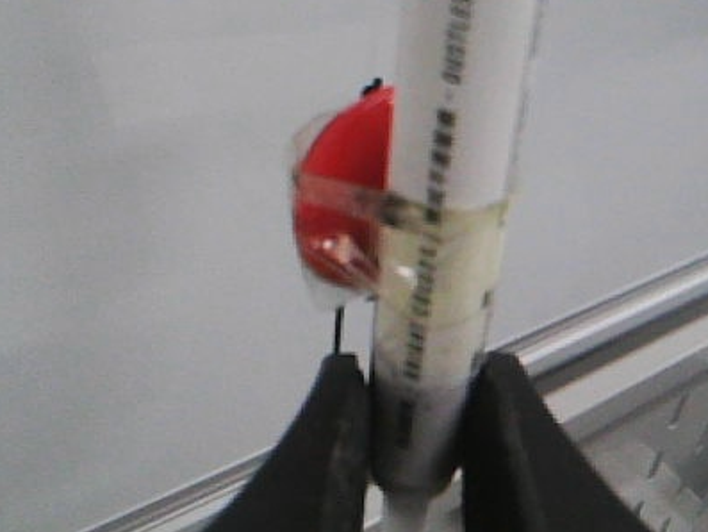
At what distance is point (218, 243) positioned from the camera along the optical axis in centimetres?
20.2

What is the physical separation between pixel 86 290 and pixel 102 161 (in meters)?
0.03

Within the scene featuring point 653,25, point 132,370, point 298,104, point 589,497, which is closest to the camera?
point 589,497

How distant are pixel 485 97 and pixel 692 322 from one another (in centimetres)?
33.2

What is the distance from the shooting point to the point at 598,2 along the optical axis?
222 millimetres

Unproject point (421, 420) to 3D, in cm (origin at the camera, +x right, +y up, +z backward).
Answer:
(0.9, -1.9, -11.2)

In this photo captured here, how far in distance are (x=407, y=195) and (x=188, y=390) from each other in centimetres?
14.4

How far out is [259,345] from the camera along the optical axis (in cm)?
23.0

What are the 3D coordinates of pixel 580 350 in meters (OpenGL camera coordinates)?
(0.081, -0.030, -0.316)

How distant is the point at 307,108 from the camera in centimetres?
19.2

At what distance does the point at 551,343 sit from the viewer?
307 millimetres

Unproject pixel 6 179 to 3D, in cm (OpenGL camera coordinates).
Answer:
(-6.3, 1.6, -16.6)

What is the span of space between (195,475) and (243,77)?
117 mm

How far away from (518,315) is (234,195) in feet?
0.41

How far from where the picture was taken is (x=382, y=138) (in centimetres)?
10.6

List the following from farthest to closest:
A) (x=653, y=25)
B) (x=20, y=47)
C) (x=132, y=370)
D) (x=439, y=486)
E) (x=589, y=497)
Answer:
(x=653, y=25) > (x=132, y=370) > (x=20, y=47) > (x=439, y=486) > (x=589, y=497)

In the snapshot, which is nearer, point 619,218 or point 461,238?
point 461,238

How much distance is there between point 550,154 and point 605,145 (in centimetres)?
2.4

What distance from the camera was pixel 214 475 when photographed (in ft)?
0.83

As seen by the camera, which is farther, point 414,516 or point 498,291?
point 498,291

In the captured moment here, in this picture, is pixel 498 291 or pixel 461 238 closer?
pixel 461 238

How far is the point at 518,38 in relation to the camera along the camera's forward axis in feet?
0.27

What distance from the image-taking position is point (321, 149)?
108mm
